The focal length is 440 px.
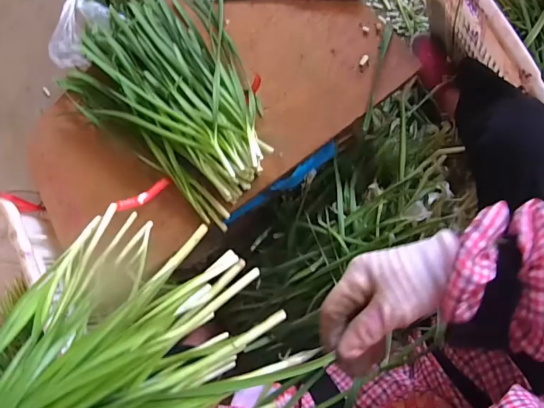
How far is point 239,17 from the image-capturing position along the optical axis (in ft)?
2.021

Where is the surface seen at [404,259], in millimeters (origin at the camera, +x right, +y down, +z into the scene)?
(105, 39, 326)

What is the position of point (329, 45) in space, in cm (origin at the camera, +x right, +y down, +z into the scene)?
(9.1, -21.4, 57.0)

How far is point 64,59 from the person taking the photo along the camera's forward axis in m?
0.764

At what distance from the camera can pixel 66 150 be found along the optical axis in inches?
27.06

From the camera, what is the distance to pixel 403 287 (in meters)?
0.315

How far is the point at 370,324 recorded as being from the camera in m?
0.319

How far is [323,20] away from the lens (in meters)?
0.578

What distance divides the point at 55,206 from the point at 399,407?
612mm

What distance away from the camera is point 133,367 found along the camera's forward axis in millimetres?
287

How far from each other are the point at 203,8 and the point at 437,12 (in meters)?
0.413

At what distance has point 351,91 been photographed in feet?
1.836

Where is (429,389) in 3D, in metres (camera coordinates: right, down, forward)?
(0.179, 0.181, 0.408)

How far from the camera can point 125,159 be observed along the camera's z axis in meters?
0.636
